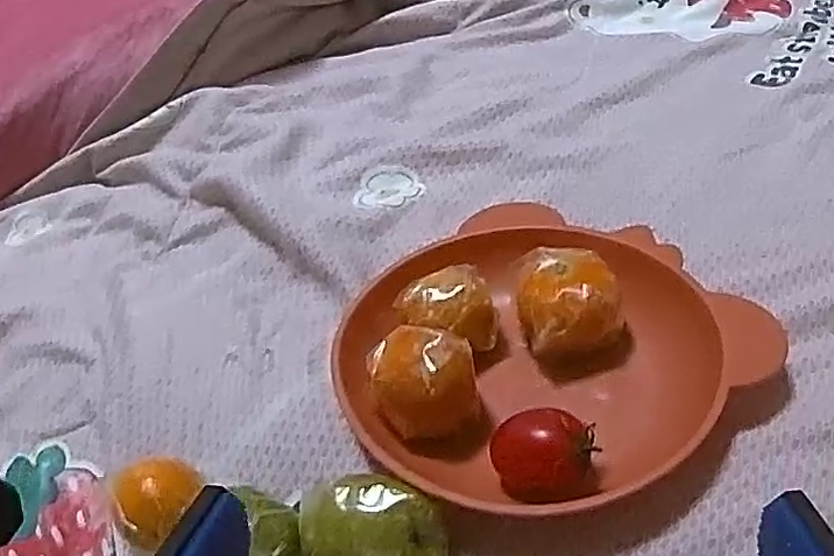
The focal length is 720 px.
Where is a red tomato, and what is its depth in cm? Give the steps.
Position in the image: (541, 455)
Opposite edges: (491, 464), (597, 448)
Size in the image = sqrt((597 - 491)^2 + (464 - 448)^2) = 107 px
Physical size: about 3.5 cm
Distance from the camera = focal length * physical size / size in the image = 720 * 3.5 / 107 = 23.6 cm
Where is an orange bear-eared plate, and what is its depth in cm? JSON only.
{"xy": [675, 359], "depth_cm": 25.9}
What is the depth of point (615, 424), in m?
0.252
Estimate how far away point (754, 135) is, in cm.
35.8
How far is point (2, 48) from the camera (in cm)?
42.4
